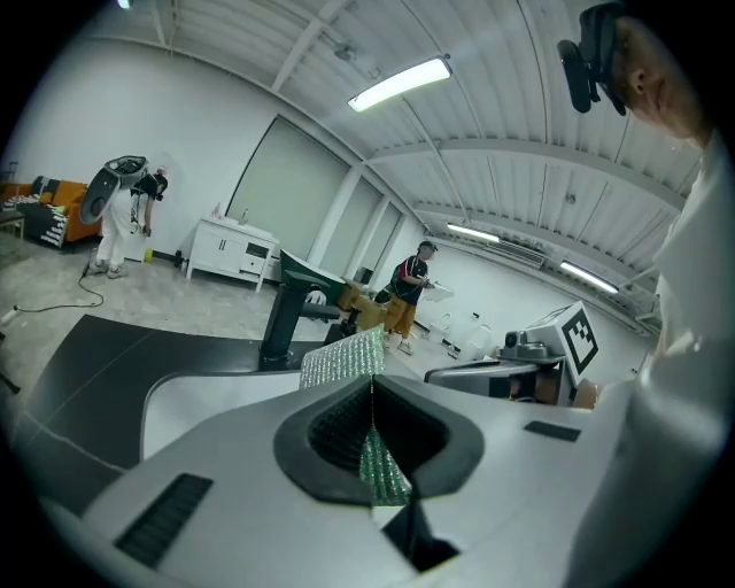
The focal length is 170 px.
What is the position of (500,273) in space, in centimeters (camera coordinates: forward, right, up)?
(361.5, 319.6, 48.0)

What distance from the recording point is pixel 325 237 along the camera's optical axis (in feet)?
9.859

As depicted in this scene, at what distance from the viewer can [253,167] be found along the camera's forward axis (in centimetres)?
187.4

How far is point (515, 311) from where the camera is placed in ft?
10.795

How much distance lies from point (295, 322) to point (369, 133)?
10.158 feet

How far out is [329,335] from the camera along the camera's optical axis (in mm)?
450

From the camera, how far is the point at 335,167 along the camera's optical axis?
2.649 metres

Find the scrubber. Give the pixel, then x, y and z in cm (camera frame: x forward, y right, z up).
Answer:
(342, 357), at (12.8, -2.0, -4.9)

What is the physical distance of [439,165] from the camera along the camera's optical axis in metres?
2.218

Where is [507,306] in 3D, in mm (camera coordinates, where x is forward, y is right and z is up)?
(3421, 3234, -292)

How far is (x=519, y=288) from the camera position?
3.292 m

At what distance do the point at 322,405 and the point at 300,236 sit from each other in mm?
3155

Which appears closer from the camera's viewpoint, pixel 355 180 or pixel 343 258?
pixel 355 180

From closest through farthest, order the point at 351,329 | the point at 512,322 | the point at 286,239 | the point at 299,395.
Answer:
the point at 299,395 → the point at 351,329 → the point at 286,239 → the point at 512,322

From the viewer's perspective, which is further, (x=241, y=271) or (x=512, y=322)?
(x=512, y=322)

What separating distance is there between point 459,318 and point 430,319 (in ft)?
2.554

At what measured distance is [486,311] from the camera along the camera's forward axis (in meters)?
3.705

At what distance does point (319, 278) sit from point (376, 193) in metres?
2.261
